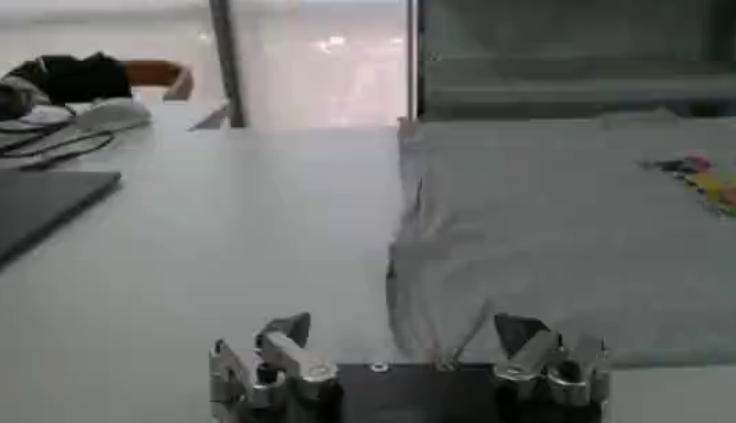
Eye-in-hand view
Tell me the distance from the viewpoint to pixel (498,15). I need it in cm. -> around 140.3 cm
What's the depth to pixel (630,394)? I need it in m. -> around 0.211 m
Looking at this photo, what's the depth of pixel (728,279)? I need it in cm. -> around 28.2 cm
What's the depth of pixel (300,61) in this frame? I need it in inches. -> around 68.3 in
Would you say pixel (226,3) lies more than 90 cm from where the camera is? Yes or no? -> yes
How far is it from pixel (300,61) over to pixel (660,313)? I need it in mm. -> around 1660 mm
